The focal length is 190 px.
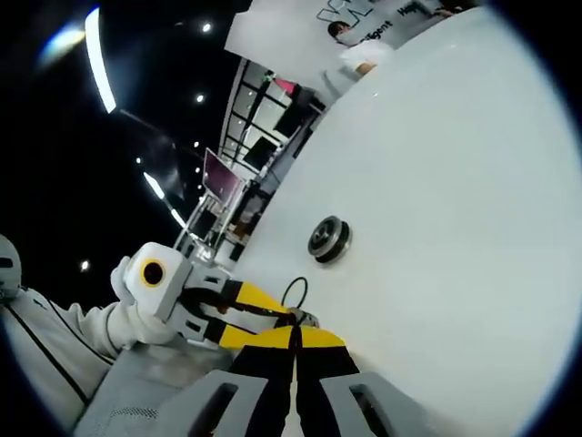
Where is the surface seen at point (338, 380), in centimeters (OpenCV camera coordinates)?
(1.6, 5.1, 5.0)

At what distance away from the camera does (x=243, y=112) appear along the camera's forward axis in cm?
342.0

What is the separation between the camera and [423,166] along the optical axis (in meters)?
0.124

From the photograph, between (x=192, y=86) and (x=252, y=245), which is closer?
(x=252, y=245)

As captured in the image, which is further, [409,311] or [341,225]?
[341,225]

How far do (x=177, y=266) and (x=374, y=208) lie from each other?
0.194 meters

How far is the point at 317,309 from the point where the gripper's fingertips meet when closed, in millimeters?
28

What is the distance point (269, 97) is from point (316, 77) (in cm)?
154.6

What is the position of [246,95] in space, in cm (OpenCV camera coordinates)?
(-89.5, -261.8, 295.0)

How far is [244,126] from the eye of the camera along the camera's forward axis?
378.1 cm

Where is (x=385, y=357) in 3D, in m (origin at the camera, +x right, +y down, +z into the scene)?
(0.047, 0.065, 0.075)

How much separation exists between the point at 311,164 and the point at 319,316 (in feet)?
1.354

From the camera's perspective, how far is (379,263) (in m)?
0.120

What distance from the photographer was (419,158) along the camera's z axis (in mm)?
131

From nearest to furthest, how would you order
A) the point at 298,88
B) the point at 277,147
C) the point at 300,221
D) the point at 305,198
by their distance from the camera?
the point at 300,221 → the point at 305,198 → the point at 298,88 → the point at 277,147

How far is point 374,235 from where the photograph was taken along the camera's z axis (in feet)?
0.458

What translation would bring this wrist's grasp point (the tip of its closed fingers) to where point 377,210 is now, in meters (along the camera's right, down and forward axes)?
(0.067, -0.079, 0.025)

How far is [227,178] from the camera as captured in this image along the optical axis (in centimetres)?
78.7

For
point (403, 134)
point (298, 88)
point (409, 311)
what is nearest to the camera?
point (409, 311)

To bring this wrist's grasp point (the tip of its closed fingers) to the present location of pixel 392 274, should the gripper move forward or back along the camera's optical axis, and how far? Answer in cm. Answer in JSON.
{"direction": "back", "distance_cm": 2.0}

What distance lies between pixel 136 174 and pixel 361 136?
334.5cm

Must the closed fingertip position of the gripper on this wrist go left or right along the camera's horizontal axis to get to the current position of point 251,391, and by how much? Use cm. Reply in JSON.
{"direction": "left", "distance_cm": 1.7}

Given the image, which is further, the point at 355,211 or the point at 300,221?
the point at 300,221

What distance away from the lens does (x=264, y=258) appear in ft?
1.217

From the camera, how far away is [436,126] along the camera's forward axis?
0.404 feet

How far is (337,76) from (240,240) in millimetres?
3717

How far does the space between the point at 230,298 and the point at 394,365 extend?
0.465 feet
